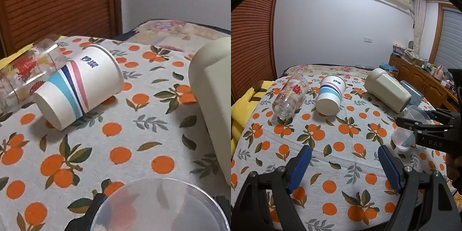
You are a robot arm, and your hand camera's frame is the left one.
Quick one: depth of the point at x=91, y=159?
8 inches
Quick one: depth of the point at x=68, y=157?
9 inches
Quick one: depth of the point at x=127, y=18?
91 inches
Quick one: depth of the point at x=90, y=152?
9 inches
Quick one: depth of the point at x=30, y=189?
8 inches
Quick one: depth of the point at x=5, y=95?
10 inches
